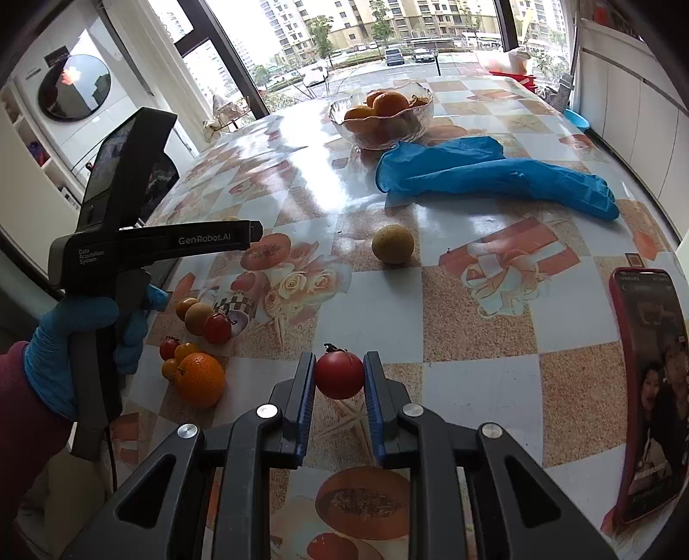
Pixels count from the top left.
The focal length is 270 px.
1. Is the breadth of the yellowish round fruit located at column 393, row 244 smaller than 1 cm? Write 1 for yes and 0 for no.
0
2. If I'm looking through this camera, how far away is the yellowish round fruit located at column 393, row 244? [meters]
0.157 m
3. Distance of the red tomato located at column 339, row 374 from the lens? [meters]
0.106 m
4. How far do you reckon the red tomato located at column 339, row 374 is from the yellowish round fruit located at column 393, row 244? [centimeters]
8.8 cm
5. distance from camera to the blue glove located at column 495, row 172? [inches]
6.3 in
